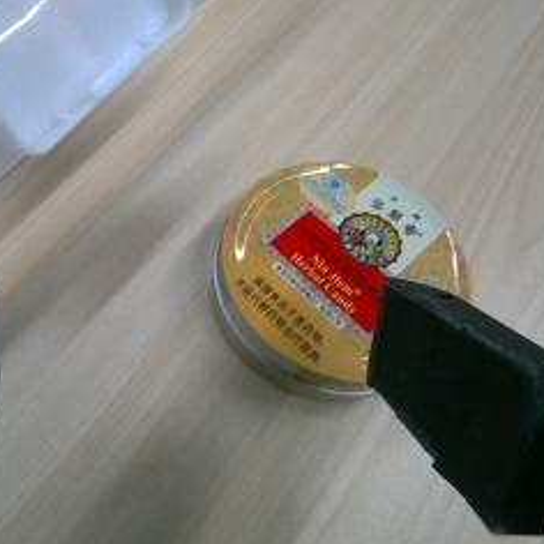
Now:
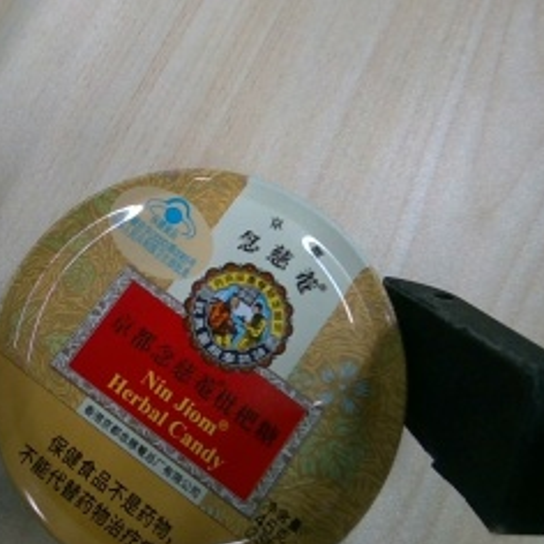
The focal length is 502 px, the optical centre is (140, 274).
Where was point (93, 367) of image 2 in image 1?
[283, 247]
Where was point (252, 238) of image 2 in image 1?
[379, 203]
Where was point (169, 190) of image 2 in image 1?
[333, 172]
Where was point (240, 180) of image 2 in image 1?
[374, 174]
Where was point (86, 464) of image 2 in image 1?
[274, 294]
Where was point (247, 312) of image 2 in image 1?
[375, 238]
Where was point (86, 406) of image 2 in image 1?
[277, 265]
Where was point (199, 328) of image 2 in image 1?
[346, 240]
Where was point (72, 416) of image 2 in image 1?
[269, 268]
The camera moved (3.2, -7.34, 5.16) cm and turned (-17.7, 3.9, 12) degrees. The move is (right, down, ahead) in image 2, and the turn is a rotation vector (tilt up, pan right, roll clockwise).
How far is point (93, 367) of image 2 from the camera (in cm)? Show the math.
In image 1: (283, 247)
Lens distortion: small
Corrected for the turn = (283, 247) rotated by (17.7, -3.9, -12) degrees = (230, 58)
Parallax in y = 58 - 367 = -309 px
Pixels from centre = 58 - 274 = -216 px
Depth = (focal length * move down - pixels from centre * move ahead) / parallax = (502 * (-7.34) - (-216) * 5.16) / (-309) = (-3684.68 - (-1114.56)) / (-309) = -2570.12 / (-309) = 8.3 cm
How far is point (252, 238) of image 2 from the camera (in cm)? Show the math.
In image 1: (379, 203)
Lens distortion: small
Corrected for the turn = (379, 203) rotated by (17.7, -3.9, -12) degrees = (324, -13)
Parallax in y = -13 - 238 = -251 px
Pixels from centre = -13 - 274 = -287 px
Depth = (focal length * move down - pixels from centre * move ahead) / parallax = (502 * (-7.34) - (-287) * 5.16) / (-251) = (-3684.68 - (-1480.92)) / (-251) = -2203.76 / (-251) = 8.8 cm
